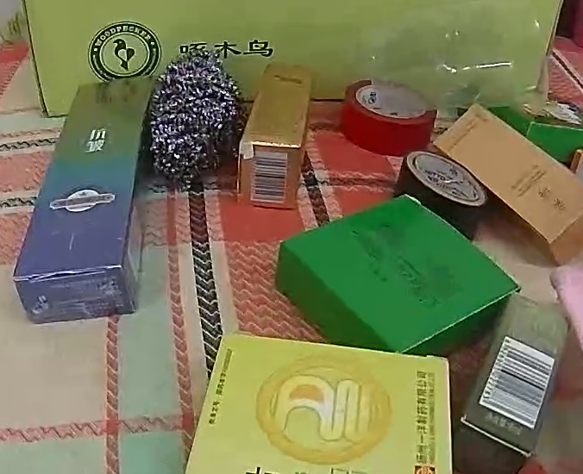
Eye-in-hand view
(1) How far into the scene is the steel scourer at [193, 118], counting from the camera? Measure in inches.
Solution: 10.3 inches
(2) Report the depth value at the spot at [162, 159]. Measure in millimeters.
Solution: 262 millimeters
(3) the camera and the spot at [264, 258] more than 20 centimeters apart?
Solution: yes
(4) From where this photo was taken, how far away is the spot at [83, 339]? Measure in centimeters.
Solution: 20.3 centimeters
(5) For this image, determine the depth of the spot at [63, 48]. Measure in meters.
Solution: 0.297 meters
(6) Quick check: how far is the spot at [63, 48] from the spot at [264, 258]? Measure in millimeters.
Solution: 157 millimeters
